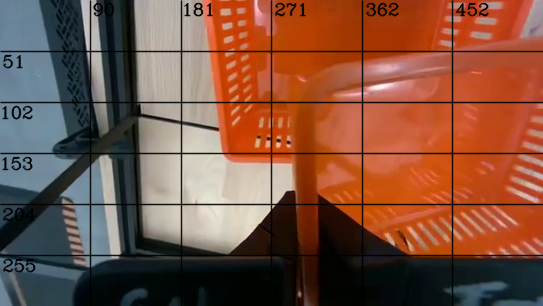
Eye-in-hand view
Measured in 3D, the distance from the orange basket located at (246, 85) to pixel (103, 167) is 19.5 cm.
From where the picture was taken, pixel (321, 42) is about 21.4 cm away.
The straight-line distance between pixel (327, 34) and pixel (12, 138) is 177.6 cm.
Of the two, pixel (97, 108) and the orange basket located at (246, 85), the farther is pixel (97, 108).
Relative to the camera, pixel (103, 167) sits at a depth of 29.4 cm.
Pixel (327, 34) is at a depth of 21.2 cm.
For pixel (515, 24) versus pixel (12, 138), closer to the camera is pixel (515, 24).
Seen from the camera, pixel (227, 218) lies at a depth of 33.0 cm.
